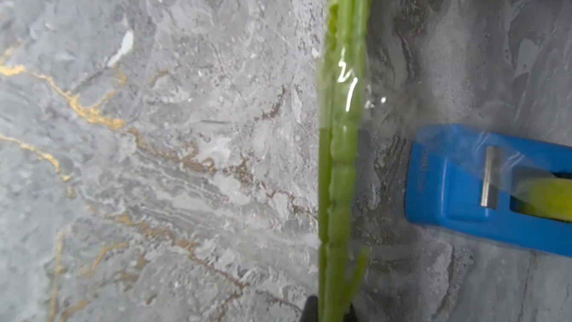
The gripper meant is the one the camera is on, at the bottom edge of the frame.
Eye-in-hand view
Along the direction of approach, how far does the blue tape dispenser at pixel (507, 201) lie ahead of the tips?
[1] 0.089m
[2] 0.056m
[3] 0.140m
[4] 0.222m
2
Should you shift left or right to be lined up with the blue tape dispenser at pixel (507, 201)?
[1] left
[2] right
2
